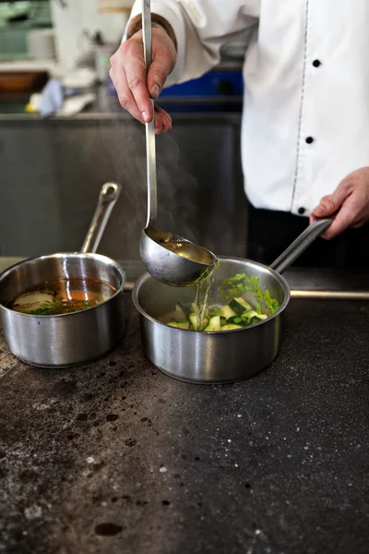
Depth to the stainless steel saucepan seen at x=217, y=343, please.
approximately 95.0cm
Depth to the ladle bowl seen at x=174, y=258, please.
approximately 99.5cm
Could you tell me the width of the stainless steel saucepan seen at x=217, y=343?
approximately 17.4cm
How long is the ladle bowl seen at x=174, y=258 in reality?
approximately 9.3cm
